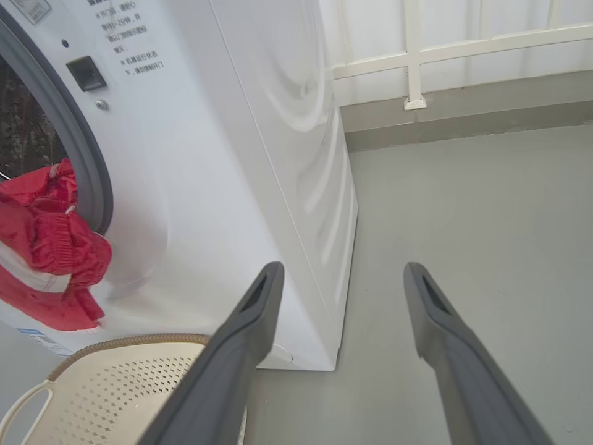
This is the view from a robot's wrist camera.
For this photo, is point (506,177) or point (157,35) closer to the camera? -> point (157,35)
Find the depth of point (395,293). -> 21.0in
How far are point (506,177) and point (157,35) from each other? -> 29.9in
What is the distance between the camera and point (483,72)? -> 36.5in
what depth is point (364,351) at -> 18.7in
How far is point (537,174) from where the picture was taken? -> 25.3in
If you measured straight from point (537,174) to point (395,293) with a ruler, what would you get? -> 18.3in
